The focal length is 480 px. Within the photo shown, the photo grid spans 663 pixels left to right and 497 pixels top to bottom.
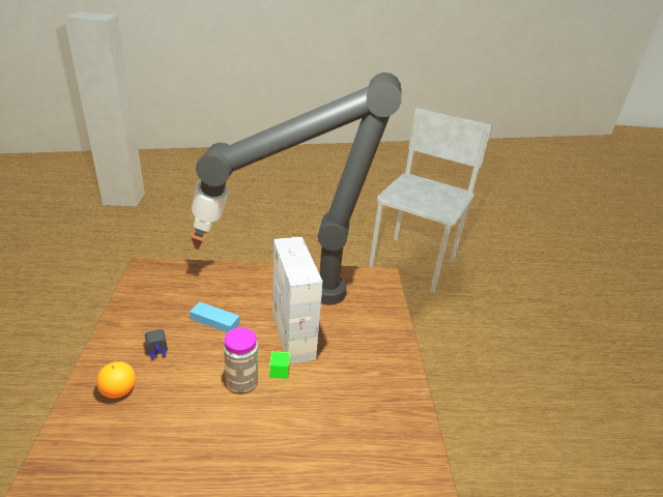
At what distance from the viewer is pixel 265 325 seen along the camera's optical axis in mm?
1088

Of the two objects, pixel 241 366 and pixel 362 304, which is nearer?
pixel 241 366

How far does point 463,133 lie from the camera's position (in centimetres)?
258.1

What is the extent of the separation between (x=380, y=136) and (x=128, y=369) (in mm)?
651

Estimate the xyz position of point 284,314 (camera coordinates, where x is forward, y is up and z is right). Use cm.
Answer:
(97.5, -13.3, -9.5)

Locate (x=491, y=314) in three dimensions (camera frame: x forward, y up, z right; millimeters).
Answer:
(2553, -349, 848)

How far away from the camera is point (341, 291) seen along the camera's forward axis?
3.804ft

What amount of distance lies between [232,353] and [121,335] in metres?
0.310

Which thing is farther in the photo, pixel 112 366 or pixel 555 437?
pixel 555 437

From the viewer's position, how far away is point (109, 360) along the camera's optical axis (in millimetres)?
968

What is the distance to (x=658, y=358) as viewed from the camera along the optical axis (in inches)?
93.21

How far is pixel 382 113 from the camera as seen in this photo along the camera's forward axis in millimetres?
904

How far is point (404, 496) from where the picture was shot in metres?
0.781

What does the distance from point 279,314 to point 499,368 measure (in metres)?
1.549

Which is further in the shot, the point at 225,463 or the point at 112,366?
the point at 112,366

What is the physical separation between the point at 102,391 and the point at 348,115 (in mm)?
679

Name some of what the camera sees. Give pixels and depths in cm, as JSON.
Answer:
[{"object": "jar", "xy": [240, 359], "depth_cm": 87.2}, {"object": "block", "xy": [214, 317], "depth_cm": 106.3}, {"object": "cube", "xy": [279, 364], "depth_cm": 94.6}, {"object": "charger", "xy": [155, 343], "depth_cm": 97.4}]

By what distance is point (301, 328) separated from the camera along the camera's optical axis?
95.1 centimetres
